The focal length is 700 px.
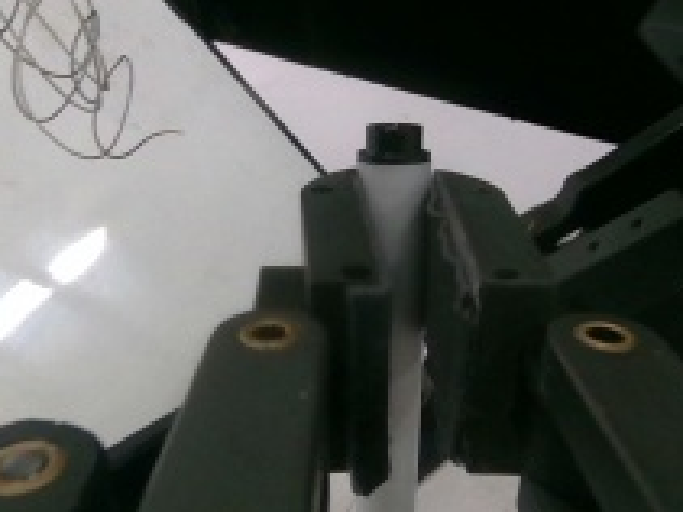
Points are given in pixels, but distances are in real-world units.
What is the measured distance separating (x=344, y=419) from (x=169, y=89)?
0.211 meters

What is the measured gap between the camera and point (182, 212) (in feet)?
0.824

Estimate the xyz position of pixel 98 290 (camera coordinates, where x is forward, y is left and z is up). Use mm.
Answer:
(222, 77, -11)

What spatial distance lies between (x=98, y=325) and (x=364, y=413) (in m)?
0.152

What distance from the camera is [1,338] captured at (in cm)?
20.0

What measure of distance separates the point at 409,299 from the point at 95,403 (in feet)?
0.426

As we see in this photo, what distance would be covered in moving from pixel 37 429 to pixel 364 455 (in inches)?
1.57

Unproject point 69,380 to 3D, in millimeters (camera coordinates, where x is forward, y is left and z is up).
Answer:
(205, 80, -37)

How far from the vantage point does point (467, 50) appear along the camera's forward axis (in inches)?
42.20

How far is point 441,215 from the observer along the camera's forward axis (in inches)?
4.14

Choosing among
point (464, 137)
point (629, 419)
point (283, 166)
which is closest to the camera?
point (629, 419)

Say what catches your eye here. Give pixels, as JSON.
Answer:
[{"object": "marker", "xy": [399, 338]}]

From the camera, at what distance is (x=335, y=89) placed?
0.500m

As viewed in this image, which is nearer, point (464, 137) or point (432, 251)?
point (432, 251)

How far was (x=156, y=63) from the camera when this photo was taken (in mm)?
271

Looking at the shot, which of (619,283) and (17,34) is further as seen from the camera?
(17,34)

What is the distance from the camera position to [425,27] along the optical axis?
3.604ft

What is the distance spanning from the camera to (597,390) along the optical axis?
6.9cm
